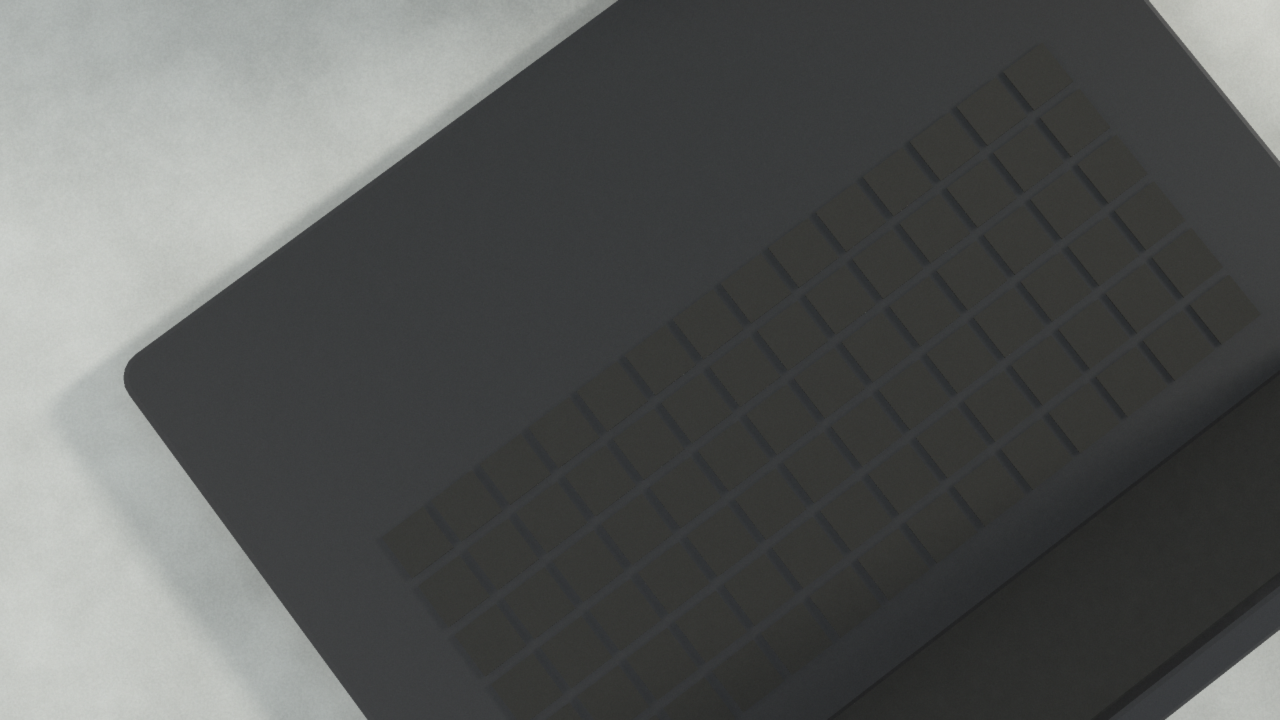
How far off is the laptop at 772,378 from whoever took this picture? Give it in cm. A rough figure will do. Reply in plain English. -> Roughly 77 centimeters.
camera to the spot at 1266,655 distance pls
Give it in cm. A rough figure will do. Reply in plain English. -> Close to 77 centimeters.
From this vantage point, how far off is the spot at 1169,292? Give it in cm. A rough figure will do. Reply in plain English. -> Maybe 78 centimeters.
